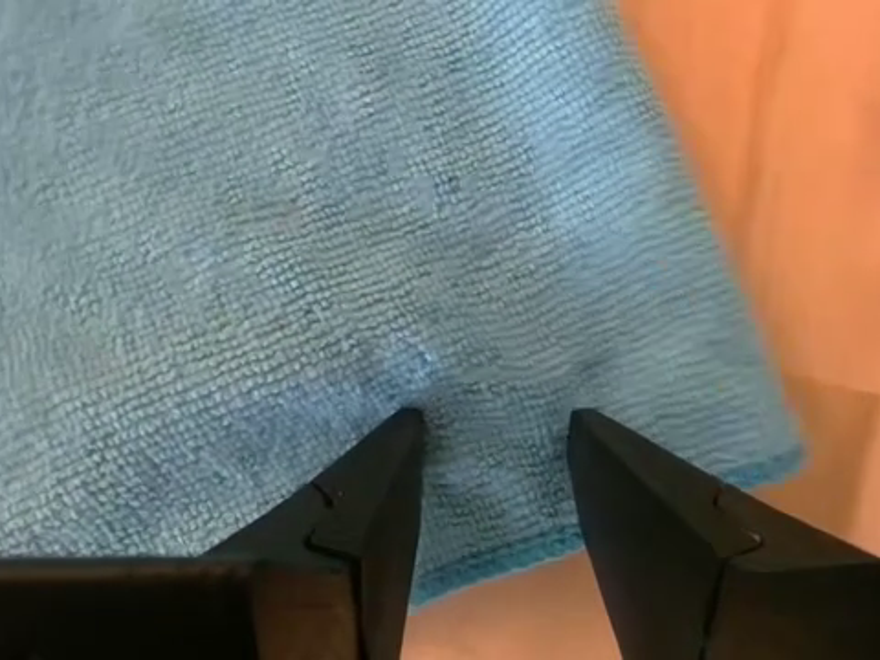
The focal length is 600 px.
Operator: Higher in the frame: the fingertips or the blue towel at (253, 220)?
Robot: the blue towel at (253, 220)
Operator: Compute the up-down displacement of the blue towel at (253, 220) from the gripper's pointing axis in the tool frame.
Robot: up by 3.8 cm
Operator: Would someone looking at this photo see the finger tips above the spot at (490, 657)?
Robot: yes
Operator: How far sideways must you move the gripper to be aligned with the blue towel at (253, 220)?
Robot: left by 4.7 cm
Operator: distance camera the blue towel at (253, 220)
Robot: ~11.1 cm
